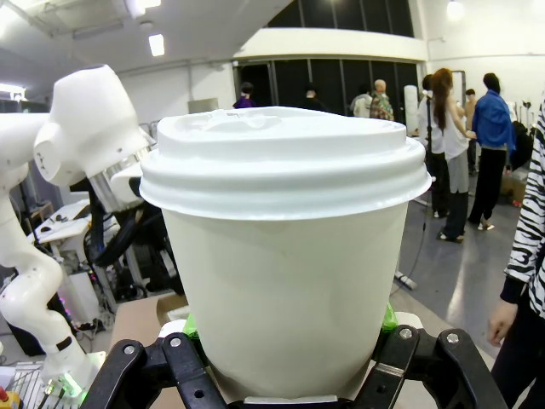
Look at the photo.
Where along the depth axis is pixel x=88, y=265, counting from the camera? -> 2.119 m.
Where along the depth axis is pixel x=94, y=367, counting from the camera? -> 0.768 m.
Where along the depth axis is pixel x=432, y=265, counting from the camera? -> 2.457 m.
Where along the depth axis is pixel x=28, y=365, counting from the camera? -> 0.760 m.
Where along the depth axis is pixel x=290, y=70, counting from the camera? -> 6.228 m.
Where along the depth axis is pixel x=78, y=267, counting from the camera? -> 2.106 m.
